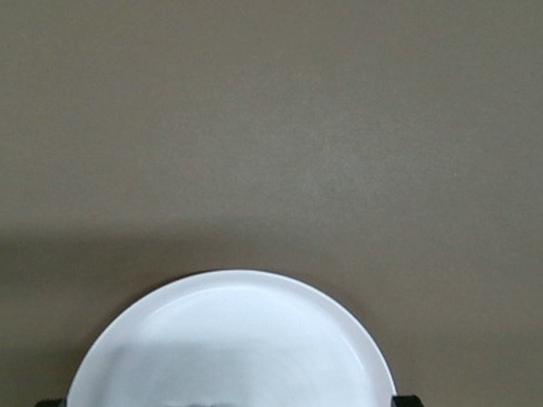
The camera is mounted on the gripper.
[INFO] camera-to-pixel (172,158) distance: 31.0 centimetres
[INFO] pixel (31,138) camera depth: 30.1 centimetres
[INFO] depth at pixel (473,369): 33.0 centimetres
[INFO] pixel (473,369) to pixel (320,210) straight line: 13.5 centimetres
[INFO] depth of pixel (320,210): 32.0 centimetres
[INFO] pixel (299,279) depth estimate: 31.9 centimetres
